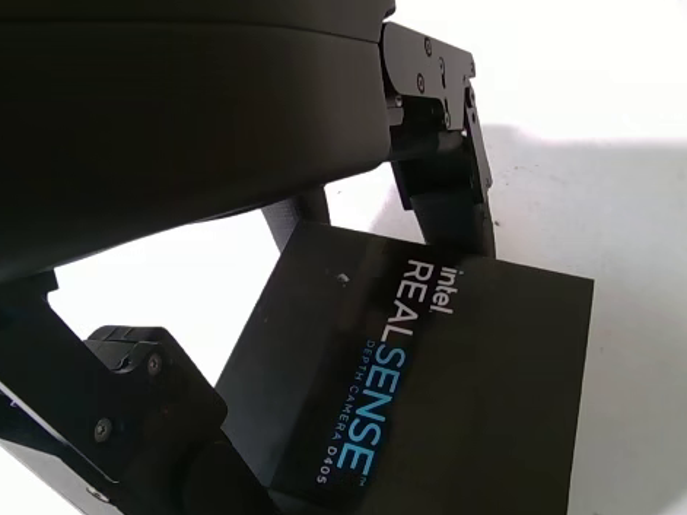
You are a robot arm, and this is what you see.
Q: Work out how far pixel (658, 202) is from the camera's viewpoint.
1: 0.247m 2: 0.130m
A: 1
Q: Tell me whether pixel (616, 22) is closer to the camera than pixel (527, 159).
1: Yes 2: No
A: 2
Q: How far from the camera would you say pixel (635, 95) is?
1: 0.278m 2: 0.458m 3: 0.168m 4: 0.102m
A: 1
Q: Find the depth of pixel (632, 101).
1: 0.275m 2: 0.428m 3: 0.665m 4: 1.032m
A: 1
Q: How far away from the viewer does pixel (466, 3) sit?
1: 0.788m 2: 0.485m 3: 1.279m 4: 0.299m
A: 4
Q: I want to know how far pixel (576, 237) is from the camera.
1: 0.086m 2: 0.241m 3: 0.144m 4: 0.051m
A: 2
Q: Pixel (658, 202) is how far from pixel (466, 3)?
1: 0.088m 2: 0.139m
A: 2
